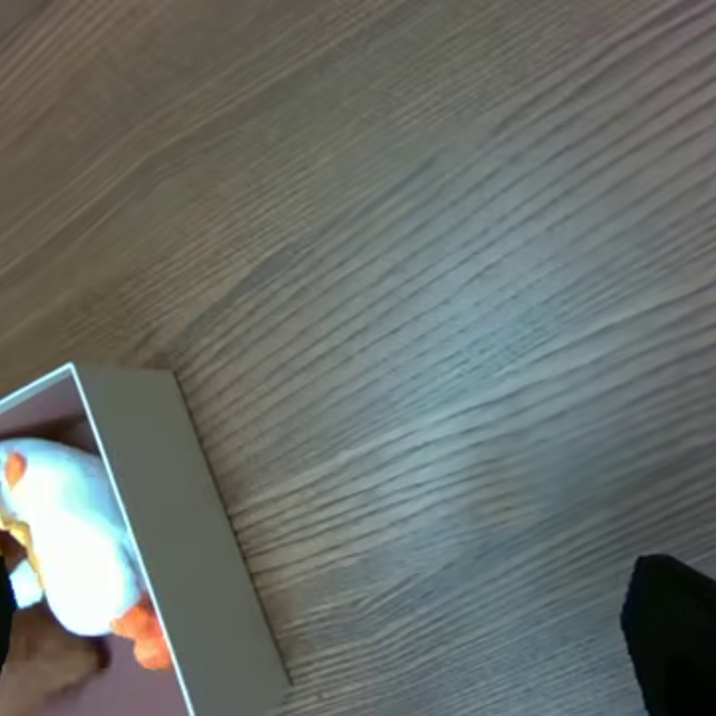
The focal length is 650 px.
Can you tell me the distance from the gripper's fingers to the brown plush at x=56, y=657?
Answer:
32.8 centimeters
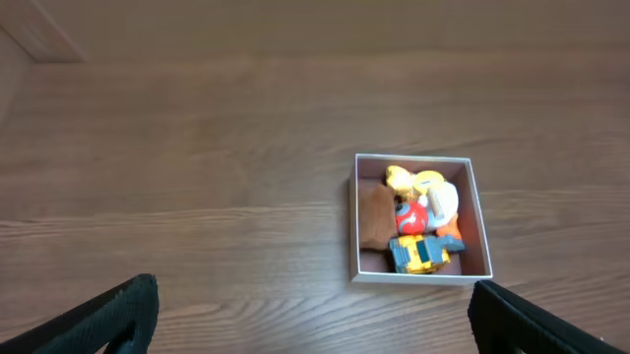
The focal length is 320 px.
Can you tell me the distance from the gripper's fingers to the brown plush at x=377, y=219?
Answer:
40.2 centimeters
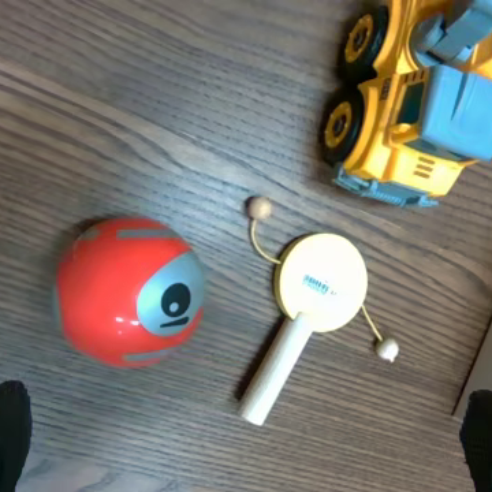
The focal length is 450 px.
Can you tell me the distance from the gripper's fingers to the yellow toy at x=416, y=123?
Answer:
13.3 centimeters
